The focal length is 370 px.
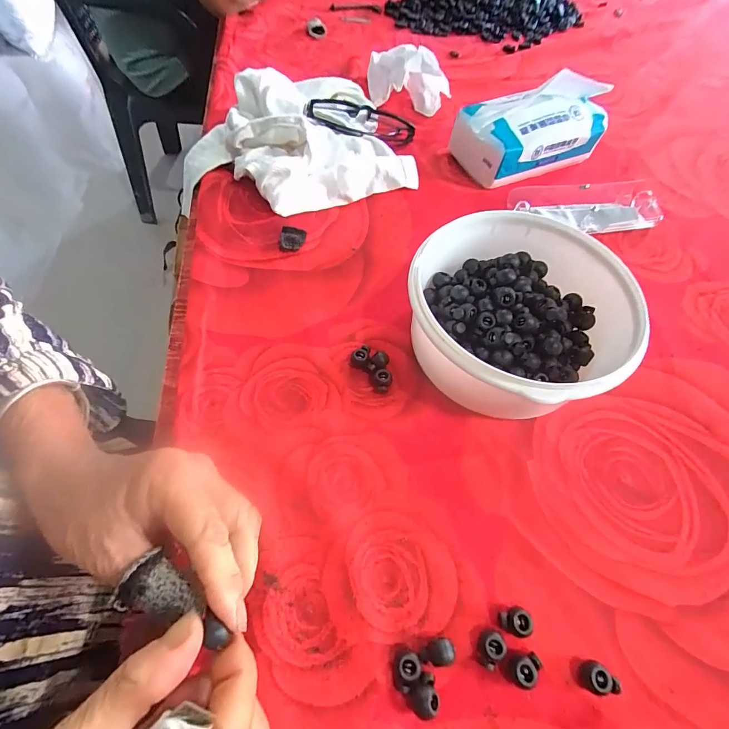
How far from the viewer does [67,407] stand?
0.24 metres

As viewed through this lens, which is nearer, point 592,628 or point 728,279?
point 592,628

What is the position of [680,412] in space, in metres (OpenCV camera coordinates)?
(0.254, 0.038, 0.301)

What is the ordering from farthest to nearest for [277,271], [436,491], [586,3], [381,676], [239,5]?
[586,3] → [239,5] → [277,271] → [436,491] → [381,676]

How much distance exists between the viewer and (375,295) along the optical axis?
353mm

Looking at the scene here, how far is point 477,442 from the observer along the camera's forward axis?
0.930ft

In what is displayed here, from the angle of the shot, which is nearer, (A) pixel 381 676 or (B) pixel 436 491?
(A) pixel 381 676

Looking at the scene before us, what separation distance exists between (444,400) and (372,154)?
0.29 metres

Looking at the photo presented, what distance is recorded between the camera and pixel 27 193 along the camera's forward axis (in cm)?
168.2

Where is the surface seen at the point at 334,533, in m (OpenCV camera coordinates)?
(-0.019, 0.110, 0.242)

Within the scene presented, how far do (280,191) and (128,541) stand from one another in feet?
1.04

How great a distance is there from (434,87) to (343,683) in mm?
620

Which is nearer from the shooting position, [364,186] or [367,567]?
[367,567]

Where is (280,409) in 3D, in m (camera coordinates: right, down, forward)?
(-0.064, 0.034, 0.284)

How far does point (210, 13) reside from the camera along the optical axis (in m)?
0.64

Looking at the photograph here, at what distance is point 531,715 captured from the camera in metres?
0.21

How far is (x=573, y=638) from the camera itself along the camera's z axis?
8.86 inches

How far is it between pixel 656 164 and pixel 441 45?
38.0cm

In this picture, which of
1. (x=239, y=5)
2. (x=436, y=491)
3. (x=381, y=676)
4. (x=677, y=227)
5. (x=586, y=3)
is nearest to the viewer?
(x=381, y=676)

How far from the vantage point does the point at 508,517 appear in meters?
0.26

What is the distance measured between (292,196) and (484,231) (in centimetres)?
19.6

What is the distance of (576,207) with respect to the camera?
1.333 ft

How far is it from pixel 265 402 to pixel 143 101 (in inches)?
35.33
